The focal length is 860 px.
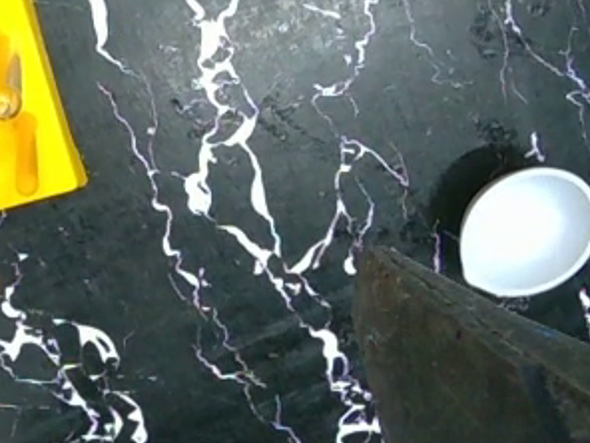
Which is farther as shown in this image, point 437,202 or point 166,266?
point 437,202

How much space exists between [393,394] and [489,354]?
0.035 metres

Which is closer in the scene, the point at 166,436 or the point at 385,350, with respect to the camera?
the point at 385,350

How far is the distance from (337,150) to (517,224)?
3.53 inches

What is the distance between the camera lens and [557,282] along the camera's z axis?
0.441 m

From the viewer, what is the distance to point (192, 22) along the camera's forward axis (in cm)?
36.0

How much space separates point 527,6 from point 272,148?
0.417 feet

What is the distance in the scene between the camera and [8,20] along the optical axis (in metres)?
0.322

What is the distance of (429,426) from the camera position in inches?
4.84

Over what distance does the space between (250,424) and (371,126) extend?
0.166 m

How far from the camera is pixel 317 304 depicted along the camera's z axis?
0.437 m

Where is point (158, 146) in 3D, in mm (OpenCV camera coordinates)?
(-60, -33, 379)

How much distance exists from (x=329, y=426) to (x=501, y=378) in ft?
1.242

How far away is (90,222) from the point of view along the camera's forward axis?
0.385 metres

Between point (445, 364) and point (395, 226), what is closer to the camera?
point (445, 364)

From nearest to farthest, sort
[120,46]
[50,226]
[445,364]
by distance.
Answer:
[445,364] → [120,46] → [50,226]

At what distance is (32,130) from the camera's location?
13.53 inches

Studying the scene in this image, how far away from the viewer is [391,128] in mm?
408

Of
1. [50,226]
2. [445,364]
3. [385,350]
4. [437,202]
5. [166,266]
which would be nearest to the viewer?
[445,364]

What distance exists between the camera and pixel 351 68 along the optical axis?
1.278 ft

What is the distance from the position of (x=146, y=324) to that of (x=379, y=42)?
169 millimetres

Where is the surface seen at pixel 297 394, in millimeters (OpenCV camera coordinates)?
(0, 87, 457)

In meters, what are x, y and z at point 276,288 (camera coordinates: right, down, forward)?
(-0.011, 0.032, 0.427)
